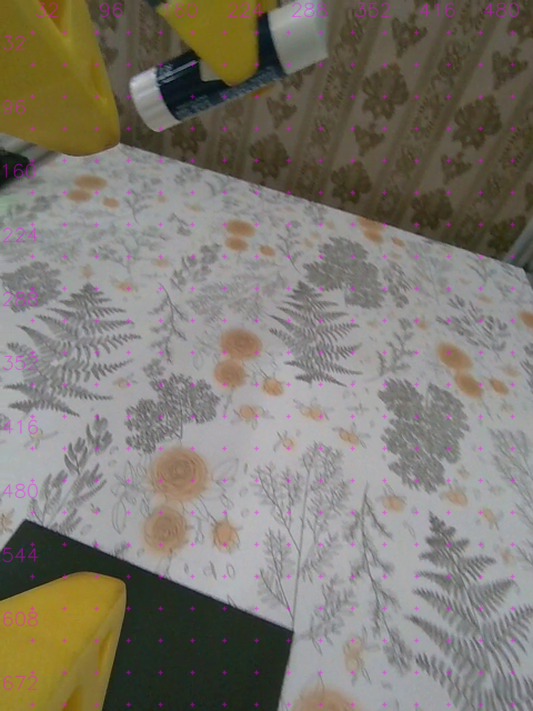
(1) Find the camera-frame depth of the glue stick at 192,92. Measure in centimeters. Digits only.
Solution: 19.5
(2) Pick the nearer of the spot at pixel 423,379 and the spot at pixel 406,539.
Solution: spot at pixel 406,539
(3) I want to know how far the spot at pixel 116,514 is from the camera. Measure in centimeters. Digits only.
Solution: 27.7
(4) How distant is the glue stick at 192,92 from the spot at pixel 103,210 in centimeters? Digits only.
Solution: 37.0
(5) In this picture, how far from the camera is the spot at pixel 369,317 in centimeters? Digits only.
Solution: 49.3
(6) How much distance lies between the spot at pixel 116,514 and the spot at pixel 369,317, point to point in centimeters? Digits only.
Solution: 33.7
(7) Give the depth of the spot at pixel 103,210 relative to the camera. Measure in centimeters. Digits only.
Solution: 52.2
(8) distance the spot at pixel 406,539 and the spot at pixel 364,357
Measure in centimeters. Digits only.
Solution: 18.6
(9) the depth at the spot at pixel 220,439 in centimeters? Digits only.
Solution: 33.5
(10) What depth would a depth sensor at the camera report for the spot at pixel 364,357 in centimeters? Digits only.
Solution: 44.2
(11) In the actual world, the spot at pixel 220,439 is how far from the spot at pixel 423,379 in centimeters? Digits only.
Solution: 22.5
